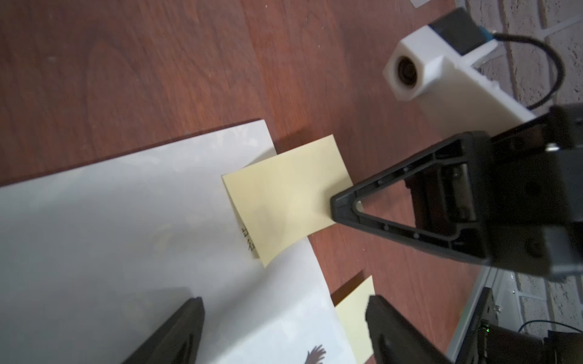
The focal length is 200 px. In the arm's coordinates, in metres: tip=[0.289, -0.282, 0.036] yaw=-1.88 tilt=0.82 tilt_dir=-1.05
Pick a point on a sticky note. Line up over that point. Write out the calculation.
Sticky note: at (284, 195)
Spot straight below the gripper: (260, 282)
Offset right in the picture ≈ 0.015 m
Offset up in the picture ≈ 0.047 m
Picture right, in the arm's axes = (cos(yaw), sin(yaw)) = (cos(-1.88), sin(-1.88)) = (-0.304, -0.953)
Picture up, in the arm's axes = (-sin(yaw), cos(yaw)) = (0.953, -0.304)
Move = offset right * picture right + offset up * picture up = 0.015 * (-0.304, -0.953) + 0.047 * (0.953, -0.304) = (0.040, -0.029) m
New position = tip + move = (0.289, -0.282) + (0.040, -0.029) = (0.329, -0.311) m
Distance to move = sqrt(0.040^2 + (-0.029)^2) = 0.049 m
Already lined up (within 0.02 m)? 0.049 >= 0.02, so no
